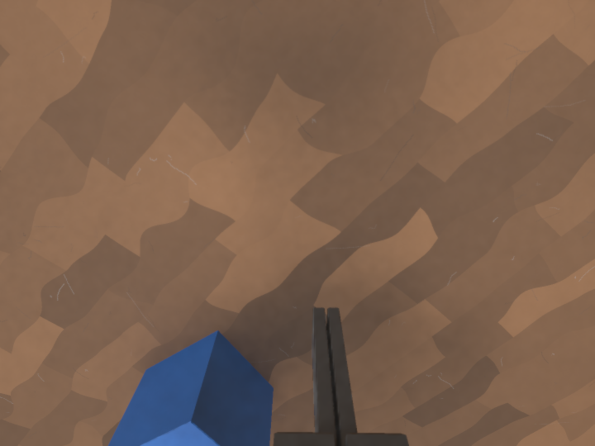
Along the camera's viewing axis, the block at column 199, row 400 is 13 centimeters out.
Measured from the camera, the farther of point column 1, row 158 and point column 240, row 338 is point column 240, row 338.
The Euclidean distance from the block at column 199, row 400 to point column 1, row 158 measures 12 centimeters.
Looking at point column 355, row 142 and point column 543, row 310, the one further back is point column 543, row 310.
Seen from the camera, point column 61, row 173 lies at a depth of 13 centimeters.
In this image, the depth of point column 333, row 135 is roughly 13 centimeters.
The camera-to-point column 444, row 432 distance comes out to 20 centimeters.
